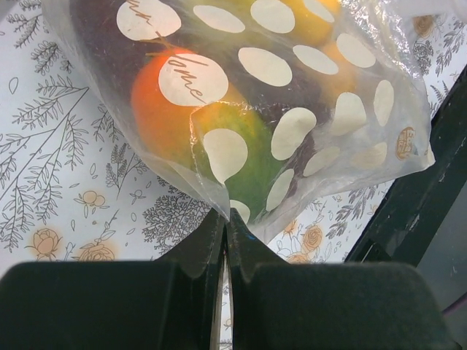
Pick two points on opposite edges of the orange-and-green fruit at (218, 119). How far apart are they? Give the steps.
Actual size ≈ 3.7 cm
Edges: (181, 165), (240, 94)
Size in pixels = √((240 - 181)² + (165 - 94)²) = 92 px
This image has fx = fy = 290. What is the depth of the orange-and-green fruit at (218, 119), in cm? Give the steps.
Distance = focal length × actual size / size in pixels = 290 × 3.7 / 92 = 11.7 cm
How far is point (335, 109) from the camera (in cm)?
14.3
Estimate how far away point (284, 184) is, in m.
0.149
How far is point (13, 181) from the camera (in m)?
0.200
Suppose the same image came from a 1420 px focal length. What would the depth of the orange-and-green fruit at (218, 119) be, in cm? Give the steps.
Distance = focal length × actual size / size in pixels = 1420 × 3.7 / 92 = 57.1 cm
